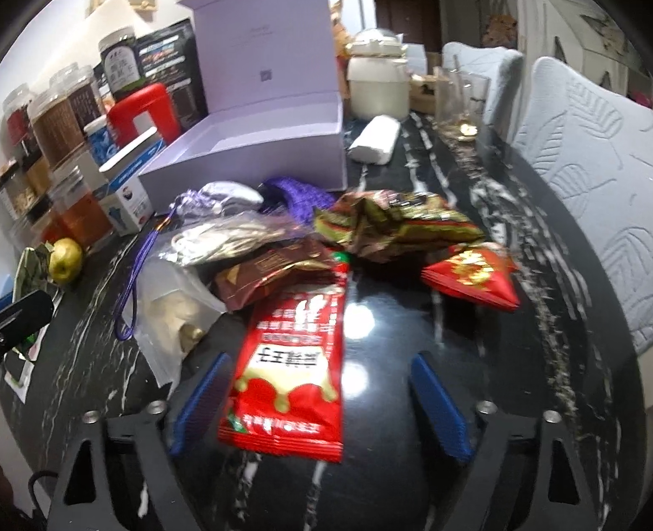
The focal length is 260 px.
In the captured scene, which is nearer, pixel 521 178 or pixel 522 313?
pixel 522 313

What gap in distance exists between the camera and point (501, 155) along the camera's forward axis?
0.289m

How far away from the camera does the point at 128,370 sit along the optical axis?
5.06 inches

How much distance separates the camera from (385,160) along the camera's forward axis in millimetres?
260

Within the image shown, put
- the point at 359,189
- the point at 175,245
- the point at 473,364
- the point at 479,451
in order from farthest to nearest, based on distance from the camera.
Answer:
the point at 359,189 > the point at 175,245 > the point at 473,364 > the point at 479,451

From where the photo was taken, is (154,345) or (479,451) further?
(154,345)

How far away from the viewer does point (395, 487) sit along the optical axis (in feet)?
0.265

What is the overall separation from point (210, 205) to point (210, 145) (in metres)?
0.251

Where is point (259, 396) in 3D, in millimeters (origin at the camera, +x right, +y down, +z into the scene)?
(-32, 63, 110)

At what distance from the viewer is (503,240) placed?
17.5 cm

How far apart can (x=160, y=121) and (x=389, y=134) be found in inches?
12.22

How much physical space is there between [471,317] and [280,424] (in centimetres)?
12.2

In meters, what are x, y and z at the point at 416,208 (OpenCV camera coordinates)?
(0.049, -0.031, 0.132)

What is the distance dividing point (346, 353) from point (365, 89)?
1.196ft

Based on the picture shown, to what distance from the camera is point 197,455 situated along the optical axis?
94 millimetres

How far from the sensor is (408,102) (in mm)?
339

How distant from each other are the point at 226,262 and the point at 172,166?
0.146 m

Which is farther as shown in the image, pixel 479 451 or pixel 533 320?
pixel 533 320

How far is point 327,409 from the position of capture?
0.341ft

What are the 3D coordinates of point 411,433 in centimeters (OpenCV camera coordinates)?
(4.1, 7.8, 9.8)

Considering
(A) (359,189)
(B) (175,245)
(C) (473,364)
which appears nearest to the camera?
(C) (473,364)

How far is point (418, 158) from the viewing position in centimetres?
27.4

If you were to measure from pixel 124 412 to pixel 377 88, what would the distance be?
45.5 cm
